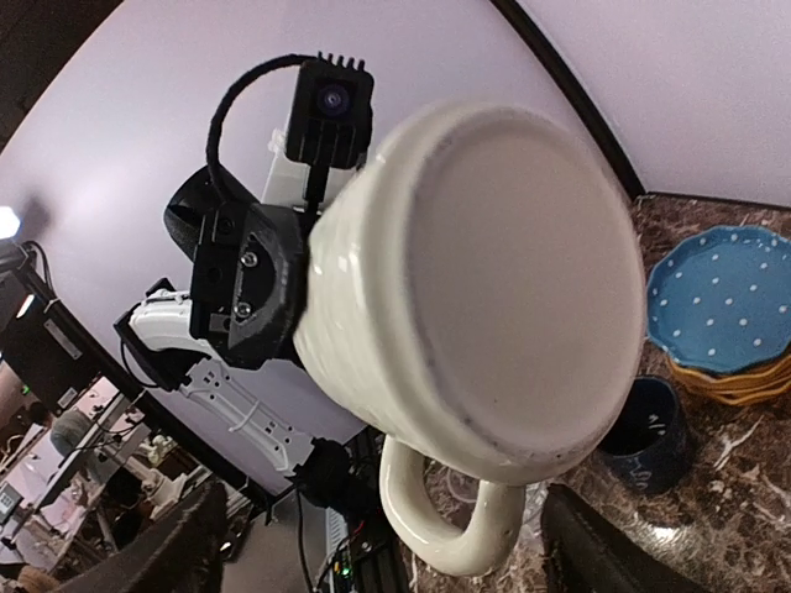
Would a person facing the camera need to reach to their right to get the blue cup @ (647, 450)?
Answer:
no
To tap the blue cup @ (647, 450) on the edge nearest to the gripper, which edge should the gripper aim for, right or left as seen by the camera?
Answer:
left
